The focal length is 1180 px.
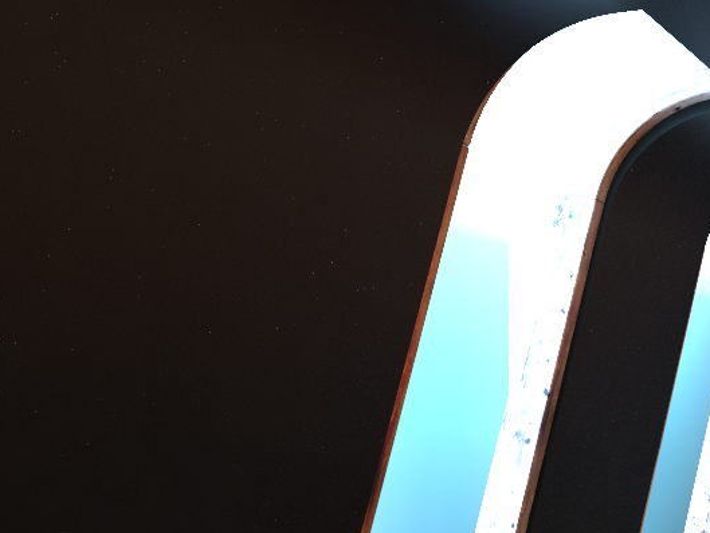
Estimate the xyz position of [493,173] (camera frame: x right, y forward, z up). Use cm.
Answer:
(84, 715, 56)

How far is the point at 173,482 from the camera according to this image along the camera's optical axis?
3214mm

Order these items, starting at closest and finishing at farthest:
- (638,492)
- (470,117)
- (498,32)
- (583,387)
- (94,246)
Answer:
(94,246), (498,32), (470,117), (583,387), (638,492)

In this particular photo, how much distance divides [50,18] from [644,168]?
11.7 ft

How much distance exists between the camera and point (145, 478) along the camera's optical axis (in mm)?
3113

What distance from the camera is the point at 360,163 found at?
11.7 ft

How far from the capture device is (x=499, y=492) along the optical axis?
535 cm

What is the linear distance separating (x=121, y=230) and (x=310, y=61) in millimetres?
761

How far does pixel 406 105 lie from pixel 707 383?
7984 millimetres

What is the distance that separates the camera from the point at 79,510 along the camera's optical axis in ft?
9.65

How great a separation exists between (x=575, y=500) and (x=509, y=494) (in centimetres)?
56

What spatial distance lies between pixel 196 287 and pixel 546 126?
17.1 feet

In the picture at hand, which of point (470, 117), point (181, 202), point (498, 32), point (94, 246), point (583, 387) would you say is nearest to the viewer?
point (94, 246)

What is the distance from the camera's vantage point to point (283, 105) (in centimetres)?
317

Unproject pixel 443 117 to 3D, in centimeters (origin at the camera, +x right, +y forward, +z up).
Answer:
(29, 388, 49)

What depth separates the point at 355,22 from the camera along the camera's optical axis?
326 centimetres

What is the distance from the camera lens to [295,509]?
3741 millimetres

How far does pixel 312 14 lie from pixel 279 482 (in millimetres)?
1391

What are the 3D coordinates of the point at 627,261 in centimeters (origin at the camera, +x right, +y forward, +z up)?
(128, 565, 3)

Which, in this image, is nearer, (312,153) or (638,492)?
(312,153)

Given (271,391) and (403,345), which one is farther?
(403,345)

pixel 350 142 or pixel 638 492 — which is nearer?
pixel 350 142

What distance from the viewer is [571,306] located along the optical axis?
5.26m
